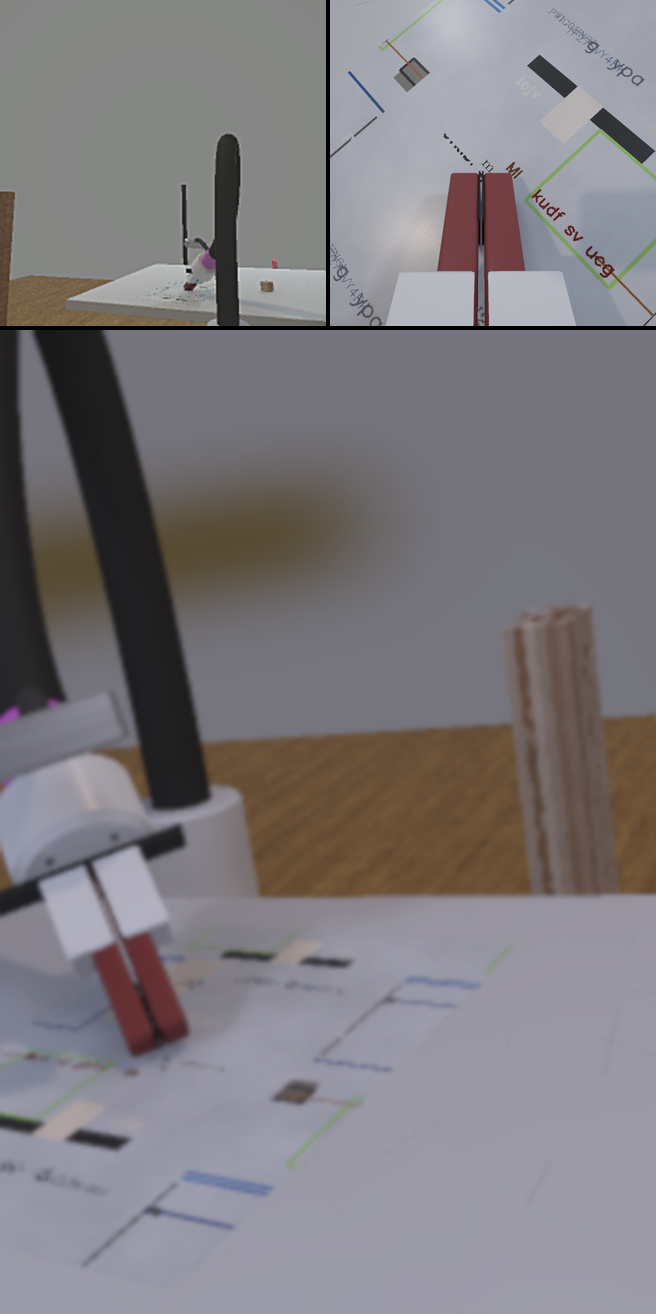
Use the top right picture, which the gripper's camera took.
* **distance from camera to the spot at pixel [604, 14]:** 0.16 meters
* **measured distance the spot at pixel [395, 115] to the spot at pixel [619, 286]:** 0.15 meters
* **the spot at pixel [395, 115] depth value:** 0.16 meters
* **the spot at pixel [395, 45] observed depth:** 0.17 meters
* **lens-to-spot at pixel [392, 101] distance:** 0.16 meters
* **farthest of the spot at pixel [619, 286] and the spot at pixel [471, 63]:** The spot at pixel [471, 63]
